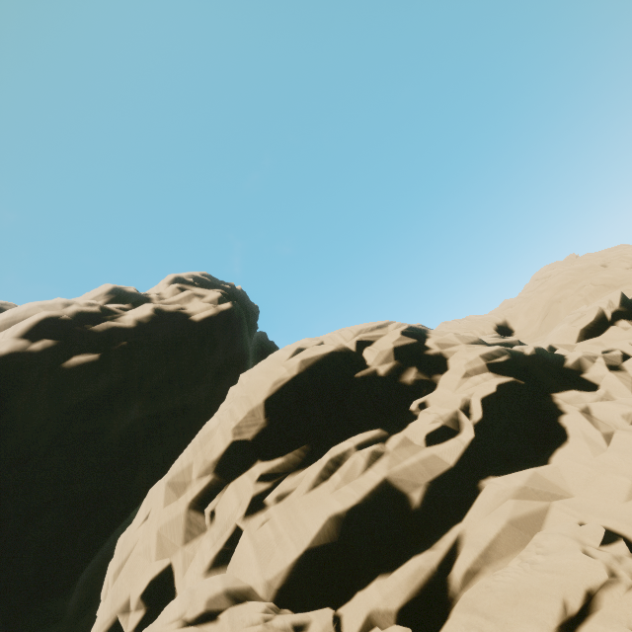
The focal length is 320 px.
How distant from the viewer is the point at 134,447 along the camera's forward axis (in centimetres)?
2278

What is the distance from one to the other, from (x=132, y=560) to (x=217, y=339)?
21.5m

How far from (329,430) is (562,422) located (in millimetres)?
8939

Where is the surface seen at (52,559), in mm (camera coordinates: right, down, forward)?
(-14119, 13059, 16953)

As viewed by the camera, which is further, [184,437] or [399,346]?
[184,437]

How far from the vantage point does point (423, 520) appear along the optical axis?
924 cm

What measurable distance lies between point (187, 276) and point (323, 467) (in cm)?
3874

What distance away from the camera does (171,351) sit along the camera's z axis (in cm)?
2702

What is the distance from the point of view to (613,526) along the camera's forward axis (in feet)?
26.9

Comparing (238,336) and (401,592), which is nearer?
(401,592)

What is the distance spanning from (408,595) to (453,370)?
935 cm

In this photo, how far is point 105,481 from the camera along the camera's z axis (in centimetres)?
2070

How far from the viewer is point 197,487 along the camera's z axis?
11.2 m

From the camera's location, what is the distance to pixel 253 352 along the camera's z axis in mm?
56406

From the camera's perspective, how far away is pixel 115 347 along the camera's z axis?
80.8 ft

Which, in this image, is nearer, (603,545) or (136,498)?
(603,545)

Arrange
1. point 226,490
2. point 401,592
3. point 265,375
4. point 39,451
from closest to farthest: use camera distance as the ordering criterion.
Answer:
point 401,592, point 226,490, point 265,375, point 39,451

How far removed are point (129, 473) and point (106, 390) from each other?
20.1 ft

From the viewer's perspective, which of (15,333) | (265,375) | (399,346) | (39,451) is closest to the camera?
(265,375)

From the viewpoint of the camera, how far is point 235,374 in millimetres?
31391

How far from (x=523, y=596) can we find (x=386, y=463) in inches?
180

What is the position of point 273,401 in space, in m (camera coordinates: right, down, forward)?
(-1.73, 3.44, 12.73)

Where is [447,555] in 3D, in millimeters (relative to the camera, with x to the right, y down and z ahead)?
(3468, 6299, 8312)
